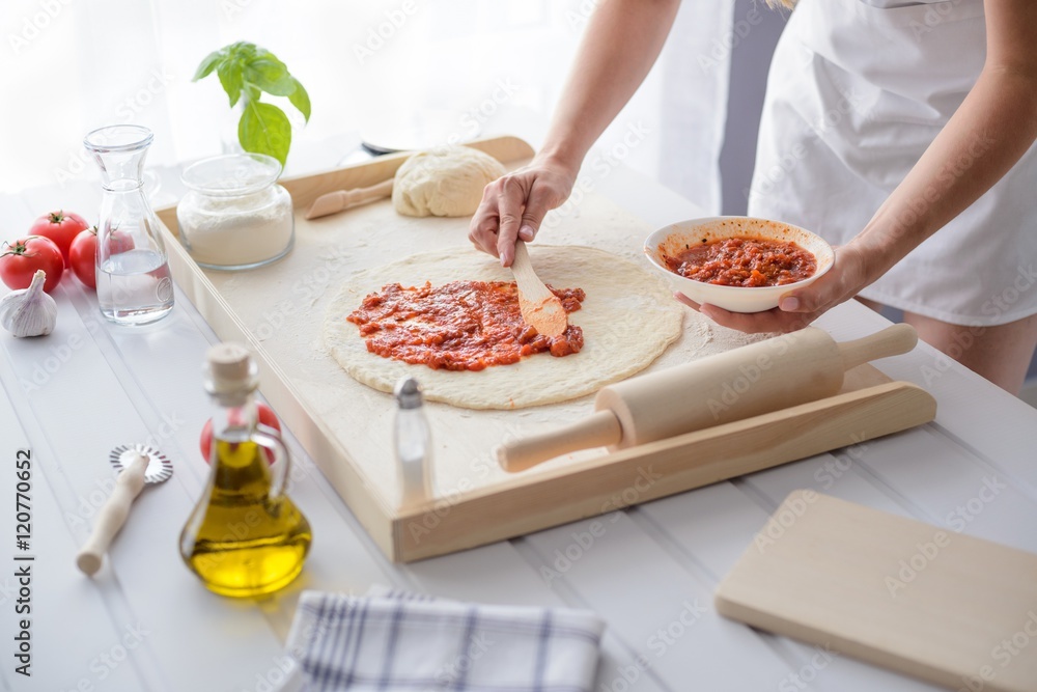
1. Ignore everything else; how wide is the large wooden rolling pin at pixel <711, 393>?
approx. 6 cm
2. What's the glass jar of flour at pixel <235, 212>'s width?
approx. 12 cm
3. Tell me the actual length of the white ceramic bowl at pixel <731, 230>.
approx. 18 cm
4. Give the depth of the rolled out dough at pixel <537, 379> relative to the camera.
approx. 142 cm
